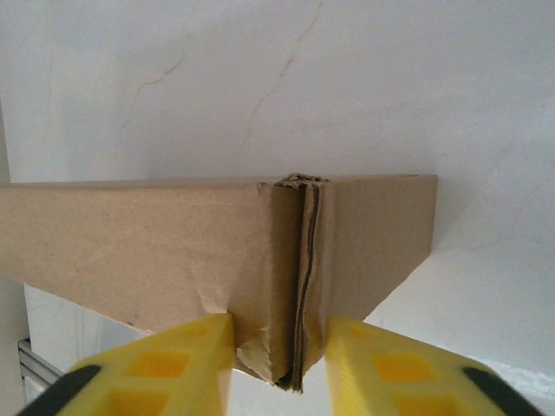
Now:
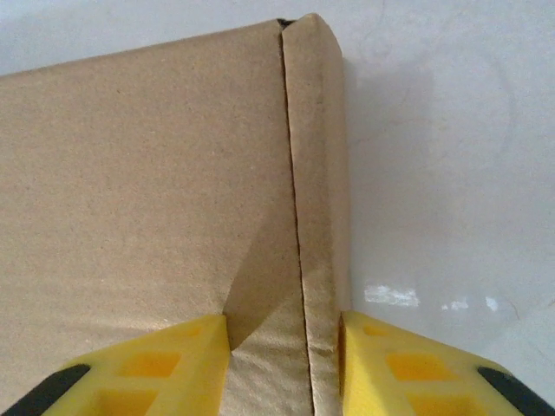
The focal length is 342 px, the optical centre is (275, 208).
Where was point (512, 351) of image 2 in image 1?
out of view
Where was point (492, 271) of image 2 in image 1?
out of view
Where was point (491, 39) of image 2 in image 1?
out of view
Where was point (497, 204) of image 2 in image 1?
out of view
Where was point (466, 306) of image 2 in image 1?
out of view
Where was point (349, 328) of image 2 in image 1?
on the gripper
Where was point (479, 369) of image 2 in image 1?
on the gripper
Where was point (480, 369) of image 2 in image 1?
on the gripper
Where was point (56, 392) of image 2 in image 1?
on the gripper
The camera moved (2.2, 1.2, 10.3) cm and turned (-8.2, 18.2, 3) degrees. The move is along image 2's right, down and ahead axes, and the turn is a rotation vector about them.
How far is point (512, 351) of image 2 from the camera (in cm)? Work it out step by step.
In image 1: out of view, so can't triangulate
Depth ≈ 12.1 cm
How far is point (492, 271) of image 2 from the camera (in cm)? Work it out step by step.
In image 1: out of view, so can't triangulate
Depth ≈ 11.6 cm
